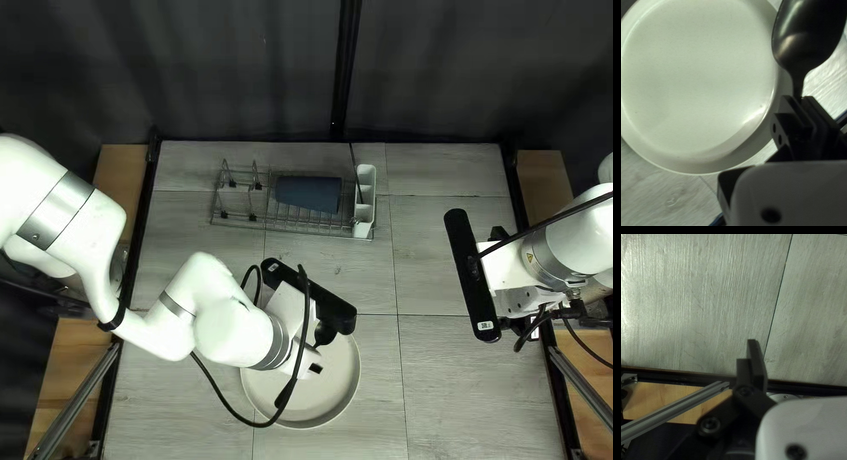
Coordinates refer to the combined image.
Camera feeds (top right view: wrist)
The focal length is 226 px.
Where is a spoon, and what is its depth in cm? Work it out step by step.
Location: (808, 33)
Edge pixels: (771, 35), (833, 51)
Apparent span = √((833 − 771)² + (51 − 35)²) = 64 px
True span ≈ 4.0 cm
Distance from the camera = focal length × true span ÷ apparent span = 226 × 4.0 ÷ 64 = 14.1 cm
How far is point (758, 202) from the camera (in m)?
0.069
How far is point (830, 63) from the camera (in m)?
0.343
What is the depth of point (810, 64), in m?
0.146
